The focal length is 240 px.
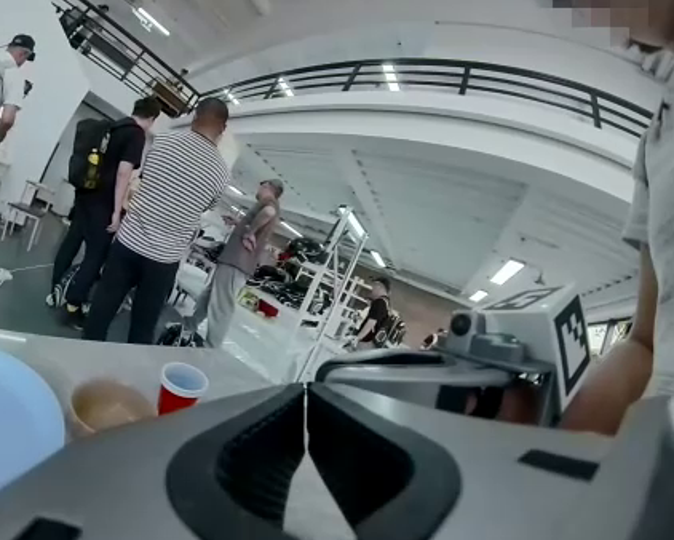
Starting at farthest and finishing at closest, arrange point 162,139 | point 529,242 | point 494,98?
point 529,242, point 494,98, point 162,139

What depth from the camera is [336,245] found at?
192.7 cm

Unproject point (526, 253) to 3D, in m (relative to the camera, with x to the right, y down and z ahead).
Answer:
(2.556, -0.210, 2.879)

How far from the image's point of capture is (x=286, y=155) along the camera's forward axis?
3522mm

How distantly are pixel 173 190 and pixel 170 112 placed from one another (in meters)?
4.884

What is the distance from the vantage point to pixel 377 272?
574.2 centimetres

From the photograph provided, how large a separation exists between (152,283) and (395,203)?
10.745 feet

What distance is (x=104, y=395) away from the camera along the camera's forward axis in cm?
22.6

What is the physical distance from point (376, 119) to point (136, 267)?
212.3cm

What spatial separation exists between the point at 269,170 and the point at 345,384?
191.42 inches

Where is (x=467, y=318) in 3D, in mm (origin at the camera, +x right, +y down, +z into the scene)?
(100, 37, 176)

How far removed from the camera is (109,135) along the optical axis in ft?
3.418

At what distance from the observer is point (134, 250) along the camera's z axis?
3.072 ft

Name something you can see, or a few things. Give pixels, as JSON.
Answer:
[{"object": "table", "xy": [139, 460]}]

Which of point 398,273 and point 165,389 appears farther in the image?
point 398,273

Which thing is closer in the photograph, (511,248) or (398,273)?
(511,248)

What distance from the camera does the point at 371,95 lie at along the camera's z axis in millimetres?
1899

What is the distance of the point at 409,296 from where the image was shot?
5476mm
